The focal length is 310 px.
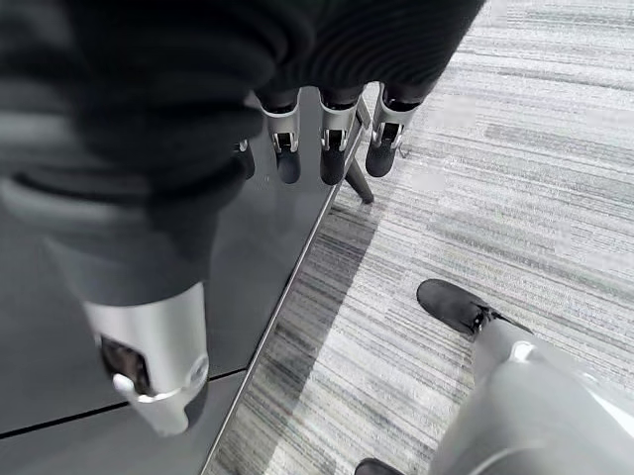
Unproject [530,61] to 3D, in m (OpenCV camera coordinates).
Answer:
(0.433, -0.363, 0.590)

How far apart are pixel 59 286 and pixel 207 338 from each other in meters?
0.164

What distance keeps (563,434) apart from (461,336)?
0.410m

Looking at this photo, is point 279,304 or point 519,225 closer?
point 279,304

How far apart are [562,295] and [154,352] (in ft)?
2.022

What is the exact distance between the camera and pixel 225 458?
0.685 metres

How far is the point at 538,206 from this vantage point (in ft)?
1.754

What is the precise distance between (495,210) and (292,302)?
0.436 m

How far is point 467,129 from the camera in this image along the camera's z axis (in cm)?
61.5

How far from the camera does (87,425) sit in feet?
0.828

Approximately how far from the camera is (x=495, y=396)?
0.204 metres

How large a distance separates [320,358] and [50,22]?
65.4 cm

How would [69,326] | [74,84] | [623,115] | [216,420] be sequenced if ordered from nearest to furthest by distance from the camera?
1. [74,84]
2. [69,326]
3. [216,420]
4. [623,115]

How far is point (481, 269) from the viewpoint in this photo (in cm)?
55.1

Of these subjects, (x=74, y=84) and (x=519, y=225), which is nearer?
(x=74, y=84)

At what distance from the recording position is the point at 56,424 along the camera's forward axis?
230 millimetres

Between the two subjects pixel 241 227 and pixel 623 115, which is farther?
pixel 623 115

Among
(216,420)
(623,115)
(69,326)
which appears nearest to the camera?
(69,326)

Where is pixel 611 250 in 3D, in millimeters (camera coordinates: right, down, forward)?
(478, -3, 479)

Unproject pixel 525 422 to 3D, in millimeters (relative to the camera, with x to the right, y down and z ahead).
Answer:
(124, 95, 174)

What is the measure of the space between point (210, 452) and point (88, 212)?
1.599ft

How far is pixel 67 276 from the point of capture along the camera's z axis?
63 mm

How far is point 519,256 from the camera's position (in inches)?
20.88
